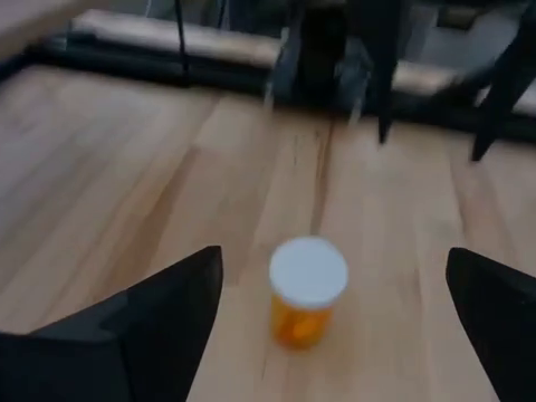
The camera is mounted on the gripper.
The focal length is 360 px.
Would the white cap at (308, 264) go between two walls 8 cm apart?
yes
